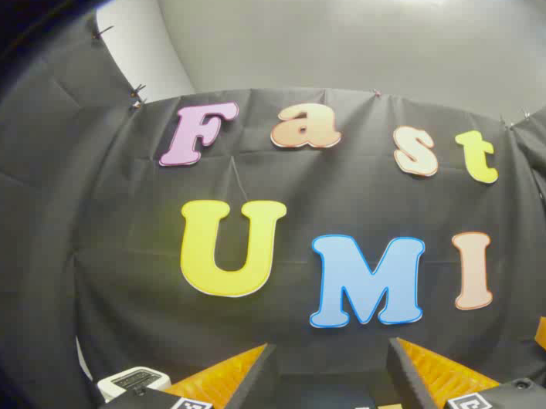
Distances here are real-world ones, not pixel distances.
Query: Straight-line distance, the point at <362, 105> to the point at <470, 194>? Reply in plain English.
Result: 59.3 cm or so.
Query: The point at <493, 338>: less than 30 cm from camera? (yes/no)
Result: no
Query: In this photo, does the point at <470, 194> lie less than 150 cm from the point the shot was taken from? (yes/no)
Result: yes
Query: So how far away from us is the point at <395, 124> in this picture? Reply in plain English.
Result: It's 85.7 cm away.
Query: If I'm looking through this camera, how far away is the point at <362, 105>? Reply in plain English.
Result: Somewhere near 89.8 cm.
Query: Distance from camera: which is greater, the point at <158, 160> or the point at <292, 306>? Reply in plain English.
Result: My answer is the point at <158, 160>.
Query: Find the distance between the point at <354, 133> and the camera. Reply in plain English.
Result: Somewhere near 86.1 cm.
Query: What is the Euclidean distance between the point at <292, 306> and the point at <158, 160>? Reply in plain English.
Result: Estimated: 80.1 cm.
